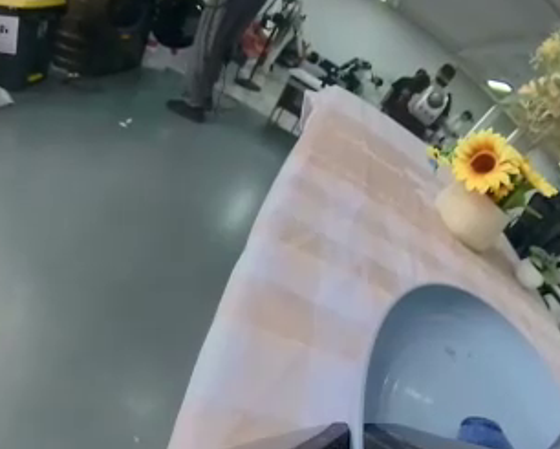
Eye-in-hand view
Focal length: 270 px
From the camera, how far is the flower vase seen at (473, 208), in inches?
13.8

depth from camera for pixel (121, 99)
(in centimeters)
182.6

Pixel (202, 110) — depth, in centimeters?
214.4

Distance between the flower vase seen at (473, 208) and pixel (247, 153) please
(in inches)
72.0

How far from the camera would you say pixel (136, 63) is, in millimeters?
2244

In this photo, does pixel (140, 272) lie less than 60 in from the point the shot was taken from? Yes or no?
yes

